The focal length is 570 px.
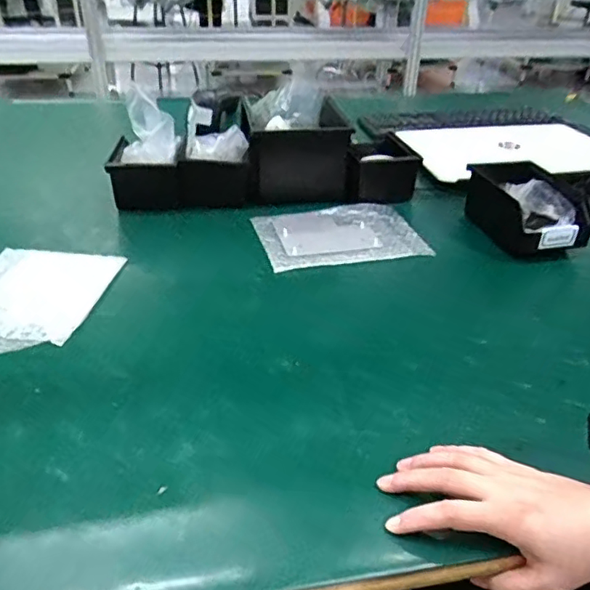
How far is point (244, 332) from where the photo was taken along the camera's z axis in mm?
609

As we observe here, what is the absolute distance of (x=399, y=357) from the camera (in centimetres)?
58.4

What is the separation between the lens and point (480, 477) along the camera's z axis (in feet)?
1.394

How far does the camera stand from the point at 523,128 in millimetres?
1198

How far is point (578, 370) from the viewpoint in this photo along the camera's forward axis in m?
0.585

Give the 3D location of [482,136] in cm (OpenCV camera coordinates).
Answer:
(38.0, -32.2, 115.3)

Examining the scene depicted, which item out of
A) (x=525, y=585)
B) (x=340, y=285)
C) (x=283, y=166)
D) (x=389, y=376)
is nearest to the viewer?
(x=525, y=585)

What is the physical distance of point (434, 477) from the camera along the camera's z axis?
43.1 centimetres

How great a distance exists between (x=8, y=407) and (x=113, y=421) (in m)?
0.100

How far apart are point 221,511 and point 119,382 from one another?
182 millimetres

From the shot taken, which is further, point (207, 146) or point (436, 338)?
point (207, 146)

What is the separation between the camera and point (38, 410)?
512mm

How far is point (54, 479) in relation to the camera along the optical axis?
1.485 ft

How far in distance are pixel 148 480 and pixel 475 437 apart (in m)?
0.279

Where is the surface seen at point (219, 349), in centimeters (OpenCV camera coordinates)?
(-7.8, 5.6, 58.8)

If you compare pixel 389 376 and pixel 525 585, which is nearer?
pixel 525 585

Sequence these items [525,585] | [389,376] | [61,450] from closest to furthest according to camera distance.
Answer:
[525,585] < [61,450] < [389,376]

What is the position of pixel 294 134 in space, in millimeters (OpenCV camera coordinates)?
(-1, -234, 832)

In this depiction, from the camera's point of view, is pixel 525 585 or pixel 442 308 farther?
pixel 442 308

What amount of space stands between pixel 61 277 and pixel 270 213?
1.047ft

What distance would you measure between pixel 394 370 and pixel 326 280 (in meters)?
0.185

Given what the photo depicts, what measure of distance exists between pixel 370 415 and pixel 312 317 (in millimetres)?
159

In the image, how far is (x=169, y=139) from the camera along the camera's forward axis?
2.705 feet
